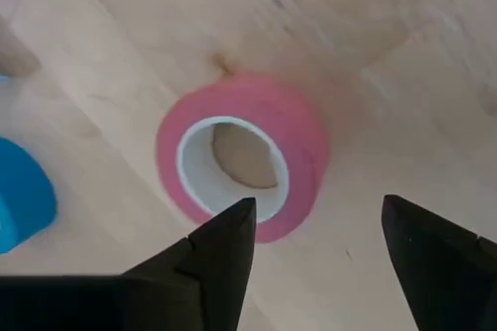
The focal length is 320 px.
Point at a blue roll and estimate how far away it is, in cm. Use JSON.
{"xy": [10, 189], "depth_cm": 16.0}
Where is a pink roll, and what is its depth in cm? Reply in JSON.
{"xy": [249, 101], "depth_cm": 10.6}
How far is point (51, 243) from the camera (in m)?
0.210
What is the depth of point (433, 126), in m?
0.113
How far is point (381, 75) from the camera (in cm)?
11.2
